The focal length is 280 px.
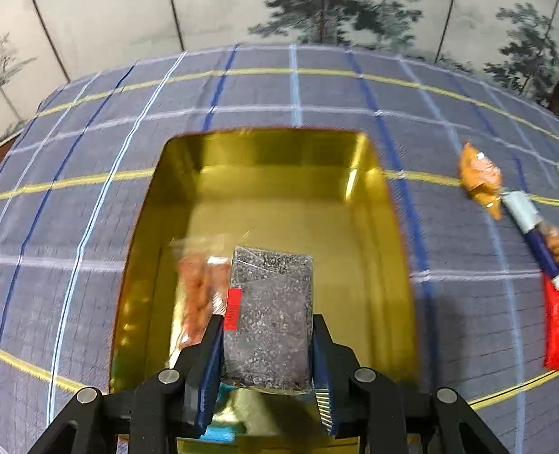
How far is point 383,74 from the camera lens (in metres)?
0.392

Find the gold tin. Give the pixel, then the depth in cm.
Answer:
[378,224], 21.2 cm

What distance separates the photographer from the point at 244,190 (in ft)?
0.826

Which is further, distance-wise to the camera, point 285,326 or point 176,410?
point 285,326

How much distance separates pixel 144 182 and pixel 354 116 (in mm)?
251

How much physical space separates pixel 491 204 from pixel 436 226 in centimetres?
8.7

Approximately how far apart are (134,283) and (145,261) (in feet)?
0.072

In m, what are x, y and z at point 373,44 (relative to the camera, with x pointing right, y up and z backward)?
(0.340, 0.660, -0.818)

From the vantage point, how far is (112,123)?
33.2 cm

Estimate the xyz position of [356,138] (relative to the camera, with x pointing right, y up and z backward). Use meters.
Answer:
(0.065, 0.076, -0.225)

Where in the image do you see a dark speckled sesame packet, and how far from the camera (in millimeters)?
[269, 320], 105 millimeters

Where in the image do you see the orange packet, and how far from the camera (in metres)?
[480, 178], 0.233 metres

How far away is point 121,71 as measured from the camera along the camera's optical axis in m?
0.436

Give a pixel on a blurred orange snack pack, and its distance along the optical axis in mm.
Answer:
[196,292], 179 mm

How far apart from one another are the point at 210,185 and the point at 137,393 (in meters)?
0.213

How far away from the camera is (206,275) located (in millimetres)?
186

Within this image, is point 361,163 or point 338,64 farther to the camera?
point 338,64

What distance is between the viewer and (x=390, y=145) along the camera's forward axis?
0.950ft

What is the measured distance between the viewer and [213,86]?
363 mm

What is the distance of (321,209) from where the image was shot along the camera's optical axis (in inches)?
9.49
